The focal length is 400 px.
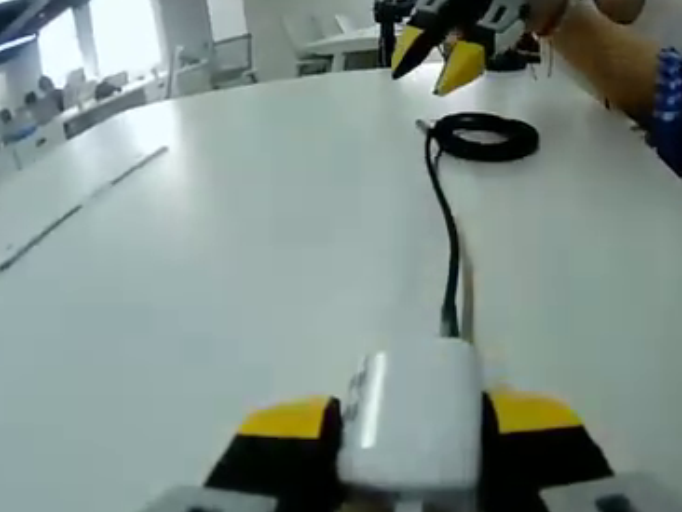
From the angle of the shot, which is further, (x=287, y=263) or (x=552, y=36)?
(x=552, y=36)

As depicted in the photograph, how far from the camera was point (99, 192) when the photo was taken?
40.0 centimetres

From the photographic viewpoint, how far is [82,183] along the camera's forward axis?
446mm

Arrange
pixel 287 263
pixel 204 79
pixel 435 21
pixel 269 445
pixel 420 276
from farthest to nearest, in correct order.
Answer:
pixel 204 79 > pixel 435 21 > pixel 287 263 > pixel 420 276 > pixel 269 445

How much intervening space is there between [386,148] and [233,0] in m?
4.922

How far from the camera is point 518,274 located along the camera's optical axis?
0.578 feet

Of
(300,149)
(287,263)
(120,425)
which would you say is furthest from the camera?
(300,149)

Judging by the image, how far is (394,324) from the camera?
0.166 meters

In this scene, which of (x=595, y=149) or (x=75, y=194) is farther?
(x=75, y=194)

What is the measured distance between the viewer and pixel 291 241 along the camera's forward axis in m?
0.240

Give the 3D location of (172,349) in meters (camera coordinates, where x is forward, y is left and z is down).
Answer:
(0.175, 0.082, 0.046)

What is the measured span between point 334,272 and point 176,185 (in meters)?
0.240

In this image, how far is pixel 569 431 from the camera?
72 millimetres

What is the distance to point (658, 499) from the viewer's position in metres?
0.043

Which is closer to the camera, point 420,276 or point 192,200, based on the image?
point 420,276

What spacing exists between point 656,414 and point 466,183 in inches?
7.99

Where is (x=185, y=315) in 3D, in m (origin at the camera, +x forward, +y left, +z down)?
(0.195, 0.082, 0.032)

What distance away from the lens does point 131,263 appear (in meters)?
0.251

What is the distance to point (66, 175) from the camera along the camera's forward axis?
1.675 ft

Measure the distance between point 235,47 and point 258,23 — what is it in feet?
6.152

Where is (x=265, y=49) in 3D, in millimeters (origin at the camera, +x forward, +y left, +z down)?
(4863, 1133, -2801)

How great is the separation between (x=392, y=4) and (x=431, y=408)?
89.4cm
